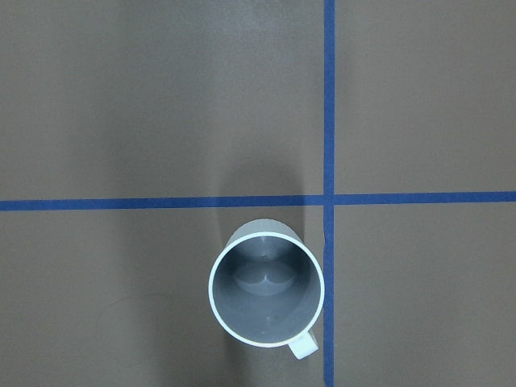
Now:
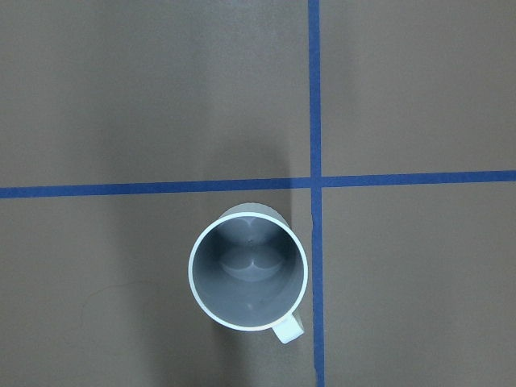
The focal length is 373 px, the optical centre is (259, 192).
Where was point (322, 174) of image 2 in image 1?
[335, 192]
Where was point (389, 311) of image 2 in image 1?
[397, 327]
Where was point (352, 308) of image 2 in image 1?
[362, 323]
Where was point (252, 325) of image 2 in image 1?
[268, 341]
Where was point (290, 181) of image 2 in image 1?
[303, 198]
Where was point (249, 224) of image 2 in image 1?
[263, 240]
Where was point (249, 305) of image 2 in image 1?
[264, 320]
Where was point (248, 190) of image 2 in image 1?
[262, 206]
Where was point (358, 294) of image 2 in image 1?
[368, 310]
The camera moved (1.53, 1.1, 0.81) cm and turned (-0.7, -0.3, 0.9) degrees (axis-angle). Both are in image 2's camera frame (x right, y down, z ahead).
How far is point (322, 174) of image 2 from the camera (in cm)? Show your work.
In image 1: (335, 192)
Lens distortion: small
Without the rotation = (335, 192) rotated by (0.7, 0.3, -0.9) degrees = (337, 186)
Disparity in x = 337 - 322 = 15 px
Pixels from centre = 337 - 259 = 78 px
Depth = (focal length * move right - pixels from centre * move ahead) / disparity = (373 * 1.53 - 78 * 0.81) / 15 = (570.69 - 63.18) / 15 = 507.51 / 15 = 33.8 cm
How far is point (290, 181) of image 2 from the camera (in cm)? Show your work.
In image 1: (303, 198)
Lens distortion: small
Without the rotation = (303, 198) rotated by (0.7, 0.3, -0.9) degrees = (305, 193)
Disparity in x = 305 - 290 = 15 px
Pixels from centre = 305 - 259 = 46 px
Depth = (focal length * move right - pixels from centre * move ahead) / disparity = (373 * 1.53 - 46 * 0.81) / 15 = (570.69 - 37.26) / 15 = 533.43 / 15 = 35.6 cm
